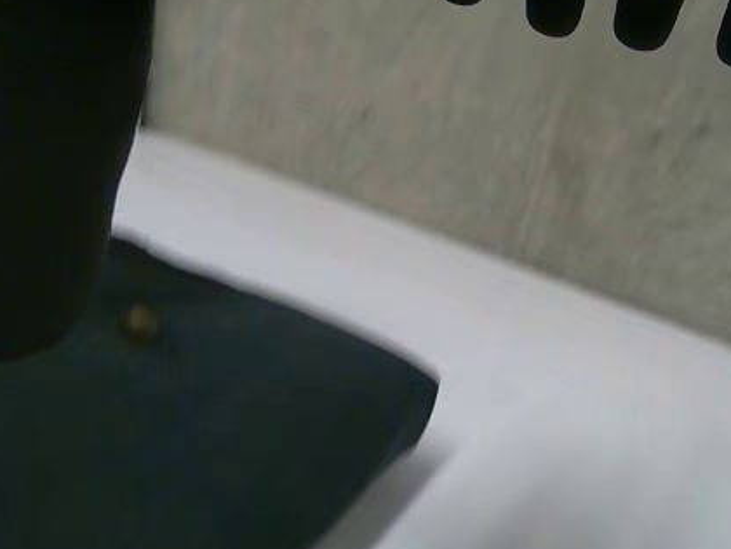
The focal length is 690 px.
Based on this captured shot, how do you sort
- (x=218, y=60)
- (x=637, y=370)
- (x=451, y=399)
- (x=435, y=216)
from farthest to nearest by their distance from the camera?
(x=218, y=60) → (x=435, y=216) → (x=637, y=370) → (x=451, y=399)

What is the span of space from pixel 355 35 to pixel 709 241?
0.42m

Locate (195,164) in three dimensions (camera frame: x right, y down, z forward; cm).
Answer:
(-19.7, -12.8, 82.5)

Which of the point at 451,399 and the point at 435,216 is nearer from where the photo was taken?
the point at 451,399

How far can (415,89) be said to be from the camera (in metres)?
0.71

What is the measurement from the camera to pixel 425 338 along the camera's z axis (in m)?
0.46

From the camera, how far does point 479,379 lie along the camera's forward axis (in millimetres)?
413

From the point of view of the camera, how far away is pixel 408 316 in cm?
48.7

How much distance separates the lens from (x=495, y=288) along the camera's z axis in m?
0.59

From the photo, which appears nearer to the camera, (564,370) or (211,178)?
(564,370)

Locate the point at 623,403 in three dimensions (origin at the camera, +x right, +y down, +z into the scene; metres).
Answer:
(0.163, 0.081, 0.418)

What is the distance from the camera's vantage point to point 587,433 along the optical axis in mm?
375

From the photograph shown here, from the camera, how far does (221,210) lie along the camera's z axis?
65.2 centimetres

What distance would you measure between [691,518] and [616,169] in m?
0.36

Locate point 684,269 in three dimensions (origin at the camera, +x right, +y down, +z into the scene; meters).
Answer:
(0.279, -0.005, 0.576)

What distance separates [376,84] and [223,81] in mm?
236

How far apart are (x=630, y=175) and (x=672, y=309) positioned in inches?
4.93

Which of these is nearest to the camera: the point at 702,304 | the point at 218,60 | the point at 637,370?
the point at 637,370

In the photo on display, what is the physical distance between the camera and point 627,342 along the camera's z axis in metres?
0.52

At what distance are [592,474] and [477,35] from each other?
1.511 ft

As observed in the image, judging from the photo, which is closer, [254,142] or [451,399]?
[451,399]

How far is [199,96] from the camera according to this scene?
2.969 ft

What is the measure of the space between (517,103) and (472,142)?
0.198ft
